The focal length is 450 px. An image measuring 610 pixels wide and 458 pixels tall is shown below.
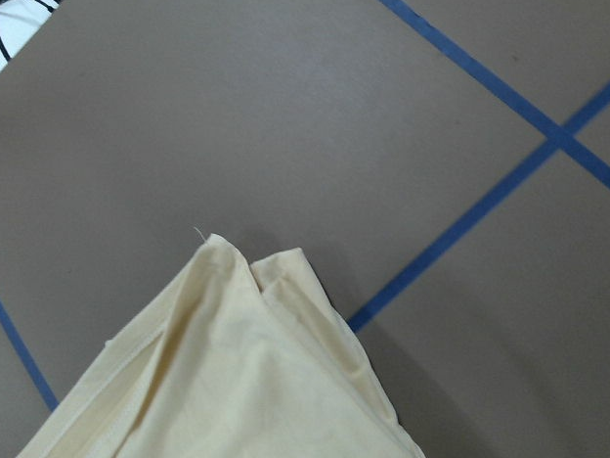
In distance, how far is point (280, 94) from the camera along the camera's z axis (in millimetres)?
346

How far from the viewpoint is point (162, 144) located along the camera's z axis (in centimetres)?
36.9

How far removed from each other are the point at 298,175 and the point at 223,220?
67mm

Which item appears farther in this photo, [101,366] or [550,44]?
[101,366]

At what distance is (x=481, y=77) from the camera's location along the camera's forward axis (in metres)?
0.305

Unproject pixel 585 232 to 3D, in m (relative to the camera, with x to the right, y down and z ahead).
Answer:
(0.169, 0.002, 0.272)

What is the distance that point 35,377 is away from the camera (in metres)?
0.364

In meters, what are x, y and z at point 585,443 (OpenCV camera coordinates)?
(0.159, 0.122, 0.253)

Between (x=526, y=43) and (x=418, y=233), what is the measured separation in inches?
5.76

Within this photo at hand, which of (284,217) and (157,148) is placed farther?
(157,148)

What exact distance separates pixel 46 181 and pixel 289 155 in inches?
8.87

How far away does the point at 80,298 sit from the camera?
365mm

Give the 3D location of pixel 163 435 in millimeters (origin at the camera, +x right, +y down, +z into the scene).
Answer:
(-101, 147, 321)

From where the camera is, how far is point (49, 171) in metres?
0.398

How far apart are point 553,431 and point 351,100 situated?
248 millimetres

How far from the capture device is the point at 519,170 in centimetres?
28.8

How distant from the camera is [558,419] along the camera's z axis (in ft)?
0.851

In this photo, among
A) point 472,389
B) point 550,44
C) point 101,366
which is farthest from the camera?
point 101,366

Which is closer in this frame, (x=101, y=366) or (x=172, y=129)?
(x=101, y=366)

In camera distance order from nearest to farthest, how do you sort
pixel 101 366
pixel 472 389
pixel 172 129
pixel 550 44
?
pixel 472 389, pixel 550 44, pixel 101 366, pixel 172 129

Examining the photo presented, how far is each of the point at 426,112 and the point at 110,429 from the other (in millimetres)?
324

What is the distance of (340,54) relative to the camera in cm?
33.8
